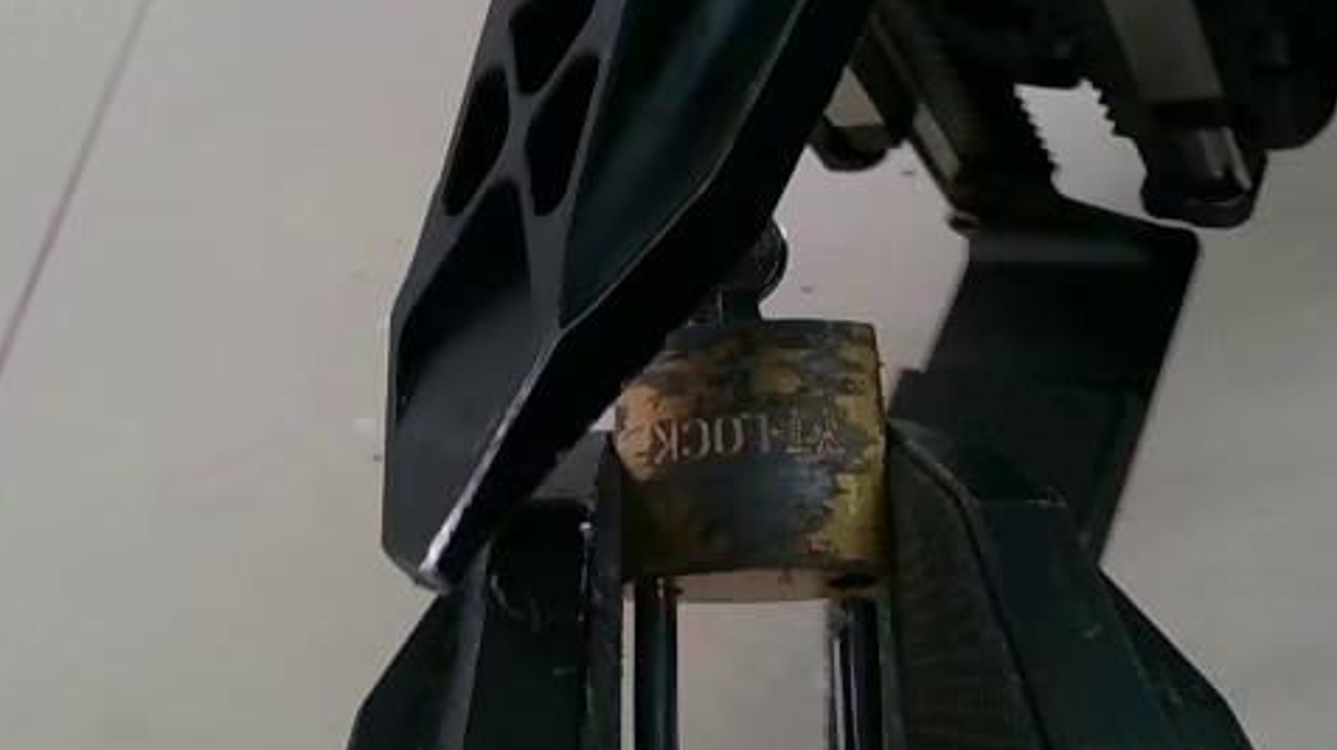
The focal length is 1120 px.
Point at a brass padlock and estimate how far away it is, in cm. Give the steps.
Position in the image: (751, 428)
Edge pixels: (622, 460), (883, 460)
Apparent span = 883 - 622 = 261 px
True span ≈ 2.2 cm
Depth = focal length × true span / apparent span = 1120 × 2.2 / 261 = 9.4 cm
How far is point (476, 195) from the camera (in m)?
0.086
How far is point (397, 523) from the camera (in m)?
0.087
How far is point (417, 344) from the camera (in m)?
0.093
